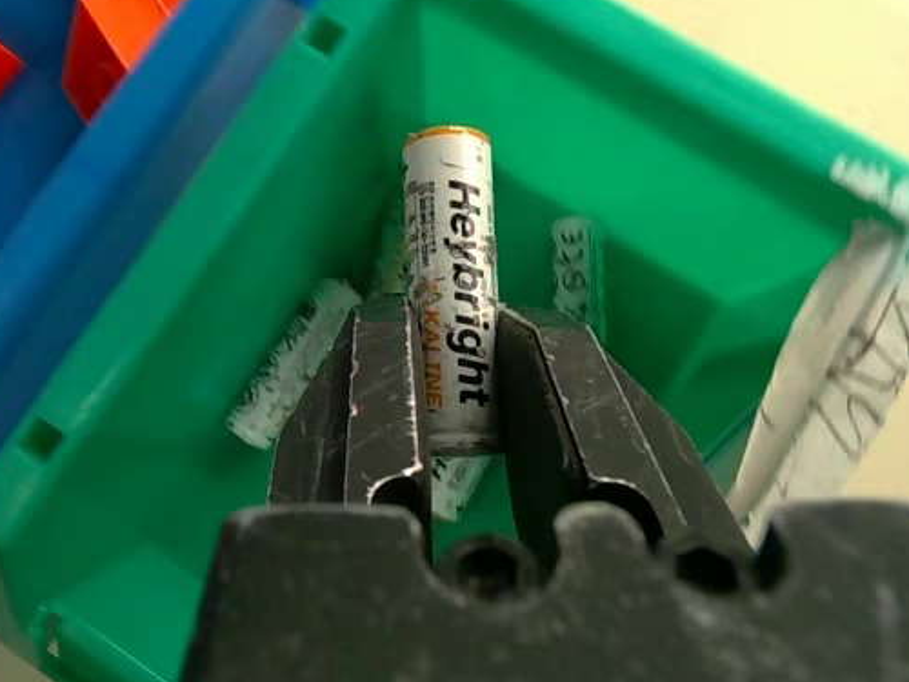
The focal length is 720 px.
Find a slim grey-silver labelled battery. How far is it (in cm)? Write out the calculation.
Pixel: (449, 208)
Edge pixels: (409, 290), (497, 286)
Span in pixels = sqrt((497 - 409)**2 + (290 - 286)**2) = 88 px
True span ~ 1.4 cm
Distance = focal length * true span / span in pixels = 720 * 1.4 / 88 = 11.5 cm
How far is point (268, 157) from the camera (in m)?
0.119
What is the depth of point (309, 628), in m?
0.053
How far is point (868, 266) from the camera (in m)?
0.113
